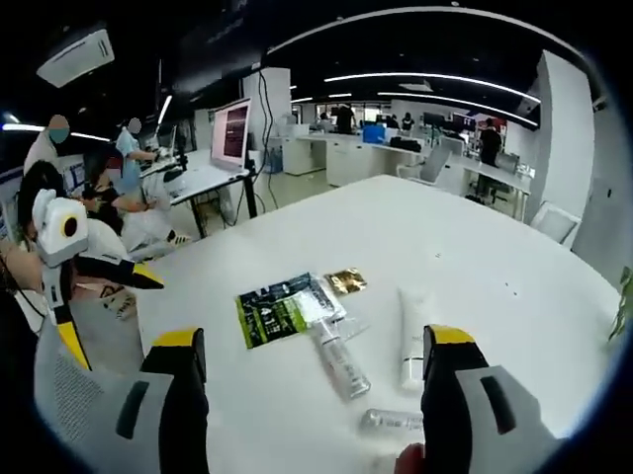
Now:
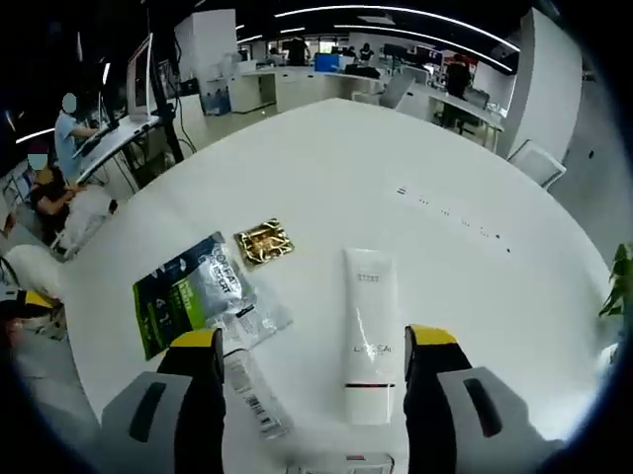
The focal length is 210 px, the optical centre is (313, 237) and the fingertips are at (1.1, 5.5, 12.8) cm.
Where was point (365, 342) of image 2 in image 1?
[416, 335]
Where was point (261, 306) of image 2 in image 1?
[349, 318]
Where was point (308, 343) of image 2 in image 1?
[379, 340]
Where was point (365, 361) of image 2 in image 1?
[417, 345]
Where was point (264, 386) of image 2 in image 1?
[353, 361]
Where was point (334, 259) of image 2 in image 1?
[394, 293]
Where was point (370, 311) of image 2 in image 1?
[418, 319]
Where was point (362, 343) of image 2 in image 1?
[416, 334]
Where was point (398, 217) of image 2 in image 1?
[436, 270]
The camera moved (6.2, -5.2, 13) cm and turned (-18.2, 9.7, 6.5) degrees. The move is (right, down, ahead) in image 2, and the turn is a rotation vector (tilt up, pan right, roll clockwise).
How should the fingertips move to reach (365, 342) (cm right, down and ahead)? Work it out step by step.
Match in image 1: (416, 335)
Lens distortion: too large to triangulate
Depth ≈ 15.8 cm
Right of the camera ≈ 4.4 cm
Down from the camera ≈ 8.9 cm
Offset = (right, down, depth) - fingertips = (4.4, 8.9, 15.8) - (1.1, 5.5, 12.8) = (3.3, 3.4, 3.0) cm
If I closed now, would that point be between the fingertips? no
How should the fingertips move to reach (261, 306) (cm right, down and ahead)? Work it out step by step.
Match in image 1: (349, 318)
Lens distortion: small
Corrected for the turn = (349, 318) rotated by (18.2, -9.7, -6.5) degrees = (316, 245)
Disparity in y = 245 - 306 = -61 px
Pixels from centre = 245 - 237 = 8 px
Depth = (focal length * move down - pixels from centre * move ahead) / disparity = (210 * (-5.2) - 8 * 13) / (-61) = (-1092 - 104) / (-61) = -1196 / (-61) = 19.6 cm
Right of the camera ≈ -5.1 cm
Down from the camera ≈ 6.8 cm
Offset = (right, down, depth) - fingertips = (-5.1, 6.8, 19.6) - (1.1, 5.5, 12.8) = (-6.2, 1.3, 6.8) cm
If I closed now, would that point be between the fingertips? no
